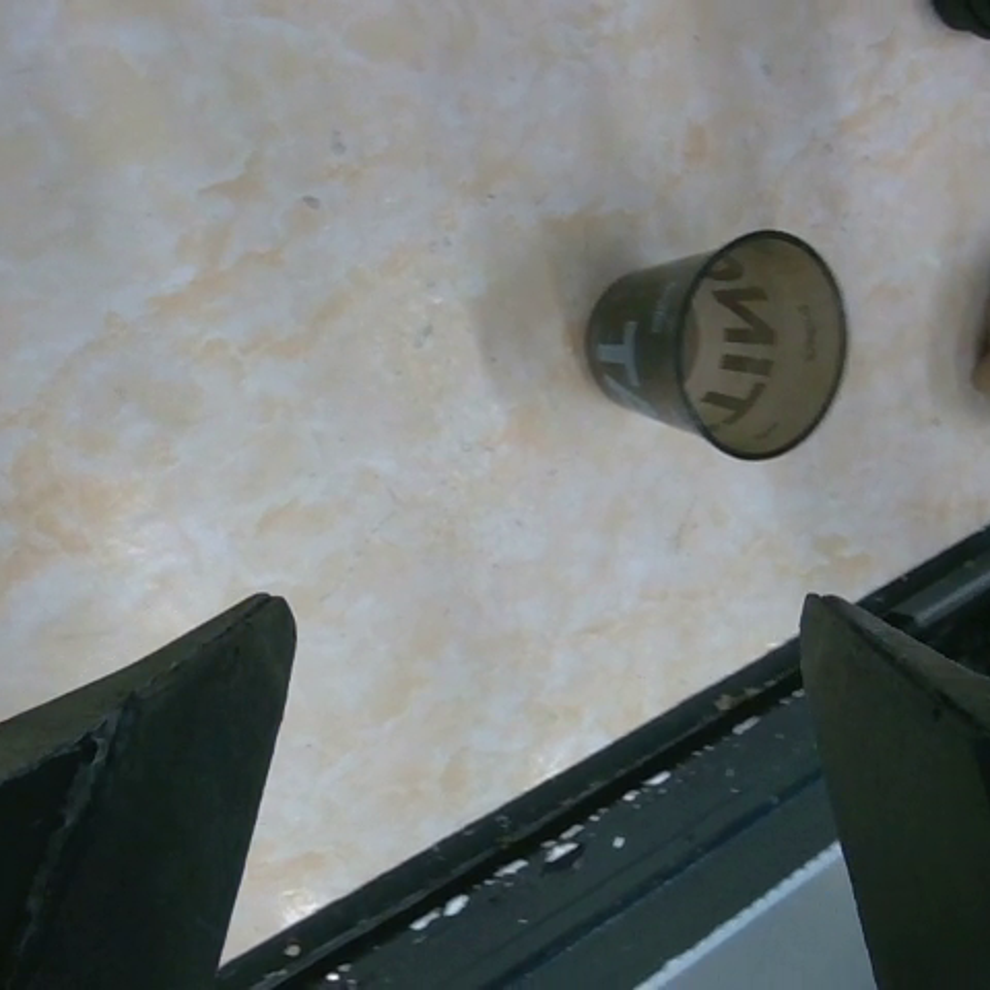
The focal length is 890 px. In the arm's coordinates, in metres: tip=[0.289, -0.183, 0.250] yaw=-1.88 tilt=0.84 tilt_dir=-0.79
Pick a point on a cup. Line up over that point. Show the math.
Cup: pixel (718, 328)
Going straight down, the gripper lands at: (266, 466)
Gap right in the image ≈ 0.205 m
Gap up in the image ≈ 0.057 m
Image right, in the arm's axes = (cos(yaw), sin(yaw)) = (cos(-1.88), sin(-1.88)) = (-0.304, -0.953)
Image up, in the arm's axes = (-sin(yaw), cos(yaw)) = (0.953, -0.304)
Move = gap right · image right + gap up · image up = 0.205 · (-0.304, -0.953) + 0.057 · (0.953, -0.304) = (-0.008, -0.213) m
Target = tip + move = (0.289, -0.183) + (-0.008, -0.213) = (0.281, -0.396) m
Distance to move = √((-0.008)² + (-0.213)²) = 0.213 m
Lined up to begin with (within 0.02 m)? 0.213 ≥ 0.02, so no
